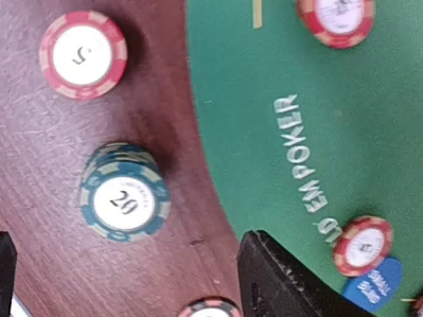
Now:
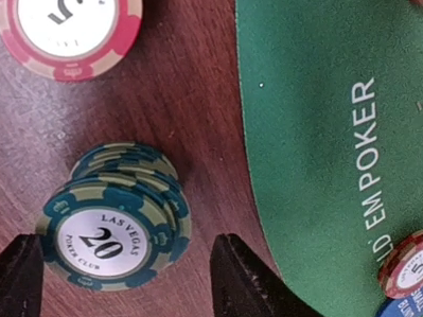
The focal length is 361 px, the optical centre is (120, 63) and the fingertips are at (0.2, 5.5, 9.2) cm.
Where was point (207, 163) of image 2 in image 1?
[177, 157]
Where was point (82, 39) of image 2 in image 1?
[91, 73]
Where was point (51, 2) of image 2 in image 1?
[73, 52]
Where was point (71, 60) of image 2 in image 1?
[85, 86]
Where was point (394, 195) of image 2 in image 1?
[331, 184]
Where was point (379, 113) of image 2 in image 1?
[304, 120]
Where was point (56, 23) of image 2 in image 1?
[76, 64]
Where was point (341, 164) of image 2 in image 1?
[275, 158]
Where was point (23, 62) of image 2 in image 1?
[56, 88]
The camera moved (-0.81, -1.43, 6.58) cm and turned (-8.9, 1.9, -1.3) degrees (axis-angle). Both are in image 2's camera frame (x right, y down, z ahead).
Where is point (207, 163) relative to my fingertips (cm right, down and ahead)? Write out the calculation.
In image 1: (177, 157)
Lens distortion: small
Corrected for the turn = (177, 157) rotated by (8.9, -1.9, 1.3) degrees = (162, 100)
Disparity in y = 100 - 163 = -63 px
Pixels from centre = 100 - 63 = 37 px
Depth = (focal length * move down - pixels from centre * move ahead) / disparity = (361 * (-1.43) - 37 * 6.58) / (-63) = (-516.23 - 243.46) / (-63) = -759.69 / (-63) = 12.1 cm
Right of the camera ≈ 3.0 cm
Down from the camera ≈ 3.5 cm
From the fingertips = (right, down, depth) - fingertips = (3.0, 3.5, 12.1) - (0.2, 5.5, 9.2) = (2.8, -2.0, 2.9) cm
Would closing now pinch that exact spot? no
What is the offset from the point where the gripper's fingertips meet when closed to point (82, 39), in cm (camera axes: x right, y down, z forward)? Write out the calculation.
In image 1: (91, 73)
Lens distortion: small
Corrected for the turn = (91, 73) rotated by (8.9, -1.9, 1.3) degrees = (79, 16)
Disparity in y = 16 - 39 = -23 px
Pixels from centre = 16 - 63 = -47 px
Depth = (focal length * move down - pixels from centre * move ahead) / disparity = (361 * (-1.43) - (-47) * 6.58) / (-23) = (-516.23 - (-309.26)) / (-23) = -206.97 / (-23) = 9.0 cm
Right of the camera = (x - centre x) * depth / focal length = (82 - 120) * 9.0 / 361 = -0.9 cm
Down from the camera = (y - centre y) * depth / focal length = (39 - 63) * 9.0 / 361 = -0.6 cm
From the fingertips = (right, down, depth) - fingertips = (-0.9, -0.6, 9.0) - (0.2, 5.5, 9.2) = (-1.1, -6.1, -0.2) cm
Would closing now pinch that exact spot? no
